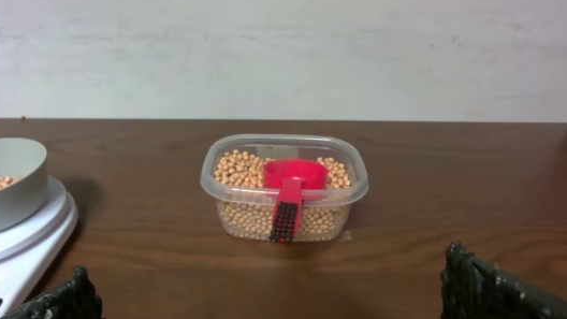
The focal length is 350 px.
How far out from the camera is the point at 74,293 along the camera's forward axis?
84 mm

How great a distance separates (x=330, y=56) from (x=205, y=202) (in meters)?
0.321

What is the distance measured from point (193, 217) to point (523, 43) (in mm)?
576

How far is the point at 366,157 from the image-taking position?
20.36 inches

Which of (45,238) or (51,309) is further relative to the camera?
(45,238)

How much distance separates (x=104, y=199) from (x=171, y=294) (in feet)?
0.576

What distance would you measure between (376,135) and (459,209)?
7.86 inches

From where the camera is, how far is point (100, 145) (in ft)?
1.688

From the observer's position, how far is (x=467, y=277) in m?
0.082

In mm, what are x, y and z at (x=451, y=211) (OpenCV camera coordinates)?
(193, 60, 413)

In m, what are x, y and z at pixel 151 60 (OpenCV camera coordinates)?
(-0.215, -0.161, 0.558)

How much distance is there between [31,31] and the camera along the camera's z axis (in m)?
0.525

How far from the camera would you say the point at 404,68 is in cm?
58.9

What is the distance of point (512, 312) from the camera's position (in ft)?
0.228

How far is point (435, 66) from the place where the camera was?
59.0cm

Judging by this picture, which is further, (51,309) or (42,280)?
(42,280)

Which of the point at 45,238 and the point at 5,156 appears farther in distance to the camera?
the point at 5,156
